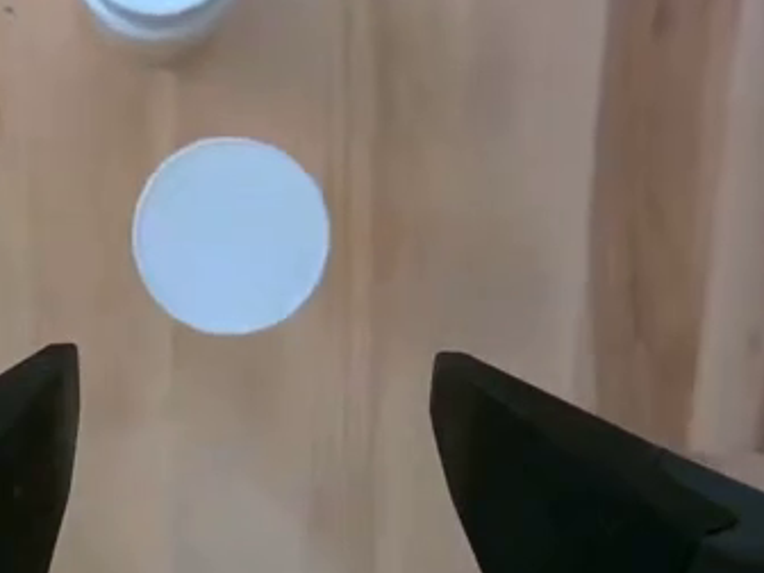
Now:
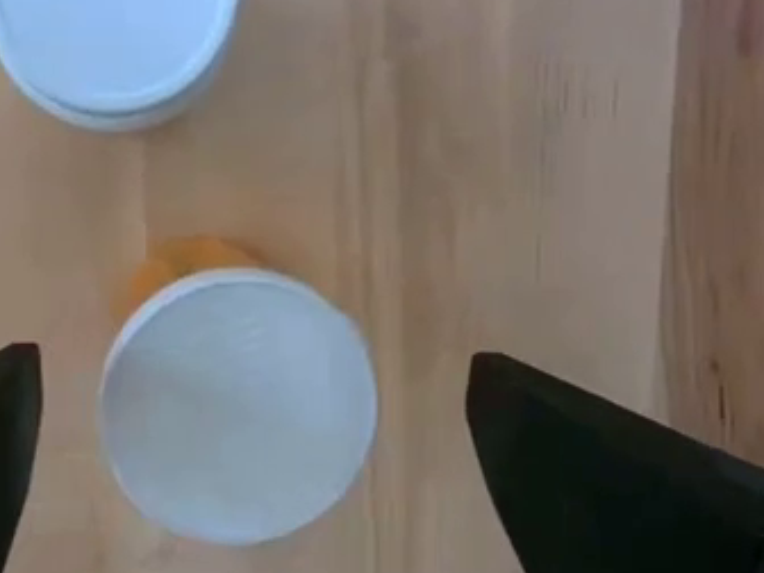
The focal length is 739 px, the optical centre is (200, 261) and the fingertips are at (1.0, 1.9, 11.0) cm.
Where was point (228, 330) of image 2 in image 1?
[225, 178]
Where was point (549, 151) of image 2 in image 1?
[495, 101]
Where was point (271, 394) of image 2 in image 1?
[254, 225]
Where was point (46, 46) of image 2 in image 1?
out of view
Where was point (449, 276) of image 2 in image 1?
[411, 196]
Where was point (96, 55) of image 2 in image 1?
out of view
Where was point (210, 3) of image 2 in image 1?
out of view
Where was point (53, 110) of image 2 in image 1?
[112, 21]
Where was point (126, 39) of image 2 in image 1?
out of view
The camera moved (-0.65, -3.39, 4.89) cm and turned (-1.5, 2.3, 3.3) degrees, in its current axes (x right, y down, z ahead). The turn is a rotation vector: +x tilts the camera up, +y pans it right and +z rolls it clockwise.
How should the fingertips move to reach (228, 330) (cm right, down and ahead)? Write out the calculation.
In image 1: (225, 178)
Lens distortion: small
Corrected for the turn = (225, 178) rotated by (1.5, -2.3, -3.3) degrees = (190, 158)
Shift in y = 158 - 330 = -172 px
Pixels from centre = 158 - 261 = -103 px
Depth = (focal length · move down - pixels from centre · move ahead) / shift = (739 · (-3.39) - (-103) · 4.89) / (-172) = (-2505.21 - (-503.67)) / (-172) = -2001.54 / (-172) = 11.6 cm
Right of the camera = (x - centre x) · depth / focal length = (228 - 200) · 11.6 / 739 = 0.4 cm
Down from the camera = (y - centre y) · depth / focal length = (330 - 261) · 11.6 / 739 = 1.1 cm
From the fingertips = (right, down, depth) - fingertips = (0.4, 1.1, 11.6) - (1.0, 1.9, 11.0) = (-0.6, -0.8, 0.6) cm
Is that point where the fingertips would close? maybe
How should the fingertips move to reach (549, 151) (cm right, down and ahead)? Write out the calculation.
In image 1: (495, 101)
Lens distortion: small
Corrected for the turn = (495, 101) rotated by (1.5, -2.3, -3.3) degrees = (453, 67)
Shift in x = 453 - 549 = -96 px
Pixels from centre = 453 - 200 = 253 px
Depth = (focal length · move right - pixels from centre · move ahead) / shift = (739 · (-0.65) - 253 · 4.89) / (-96) = (-480.35 - 1237.17) / (-96) = -1717.52 / (-96) = 17.9 cm
Right of the camera = (x - centre x) · depth / focal length = (549 - 200) · 17.9 / 739 = 8.5 cm
Down from the camera = (y - centre y) · depth / focal length = (151 - 261) · 17.9 / 739 = -2.7 cm
From the fingertips = (right, down, depth) - fingertips = (8.5, -2.7, 17.9) - (1.0, 1.9, 11.0) = (7.5, -4.6, 6.9) cm
Is that point where the fingertips would close? no
